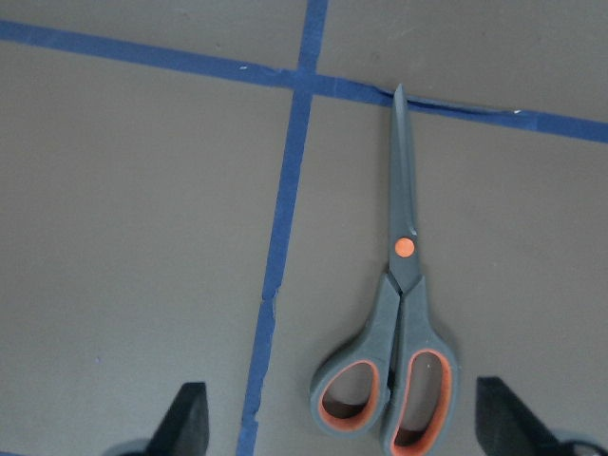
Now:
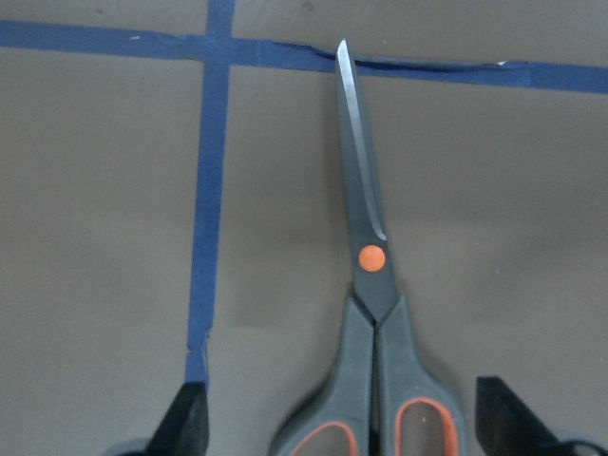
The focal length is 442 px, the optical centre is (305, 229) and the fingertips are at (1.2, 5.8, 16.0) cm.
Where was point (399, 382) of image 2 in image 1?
[414, 337]
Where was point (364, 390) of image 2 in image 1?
[388, 340]
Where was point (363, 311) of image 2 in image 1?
[393, 284]
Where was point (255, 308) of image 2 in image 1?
[313, 274]
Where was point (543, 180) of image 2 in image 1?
[537, 201]
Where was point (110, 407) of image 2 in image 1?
[201, 335]
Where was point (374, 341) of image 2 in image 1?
[399, 306]
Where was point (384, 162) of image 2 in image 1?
[420, 178]
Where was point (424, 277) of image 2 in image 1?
[440, 264]
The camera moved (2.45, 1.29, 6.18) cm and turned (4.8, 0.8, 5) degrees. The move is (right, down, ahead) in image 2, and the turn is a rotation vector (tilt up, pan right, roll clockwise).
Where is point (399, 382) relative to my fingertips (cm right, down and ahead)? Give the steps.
In image 1: (414, 337)
Lens distortion: small
Corrected for the turn = (414, 337) rotated by (-4.8, -0.8, -5) degrees = (421, 367)
Parallax in x = 421 − 399 = 22 px
Pixels from centre = 421 − 305 = 116 px
Depth = (focal length × move right − pixels from centre × move ahead) ÷ parallax = (442 × 2.45 − 116 × 6.18) ÷ 22 = (1082.9 − 716.88) ÷ 22 = 366.02 ÷ 22 = 16.6 cm
Right of the camera = (x − centre x) × depth ÷ focal length = (399 − 305) × 16.6 ÷ 442 = 3.5 cm
Down from the camera = (y − centre y) × depth ÷ focal length = (382 − 229) × 16.6 ÷ 442 = 5.7 cm
From the fingertips = (right, down, depth) − fingertips = (3.5, 5.7, 16.6) − (1.2, 5.8, 16.0) = (2.3, -0.1, 0.6) cm
Is that point where the fingertips would close? maybe
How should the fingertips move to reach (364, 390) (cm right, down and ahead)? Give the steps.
In image 1: (388, 340)
Lens distortion: small
Corrected for the turn = (388, 340) rotated by (-4.8, -0.8, -5) degrees = (395, 372)
Parallax in x = 395 − 364 = 31 px
Pixels from centre = 395 − 305 = 90 px
Depth = (focal length × move right − pixels from centre × move ahead) ÷ parallax = (442 × 2.45 − 90 × 6.18) ÷ 31 = (1082.9 − 556.2) ÷ 31 = 526.7 ÷ 31 = 17.0 cm
Right of the camera = (x − centre x) × depth ÷ focal length = (364 − 305) × 17.0 ÷ 442 = 2.3 cm
Down from the camera = (y − centre y) × depth ÷ focal length = (390 − 229) × 17.0 ÷ 442 = 6.2 cm
From the fingertips = (right, down, depth) − fingertips = (2.3, 6.2, 17.0) − (1.2, 5.8, 16.0) = (1.1, 0.4, 1.0) cm
Is that point where the fingertips would close? maybe
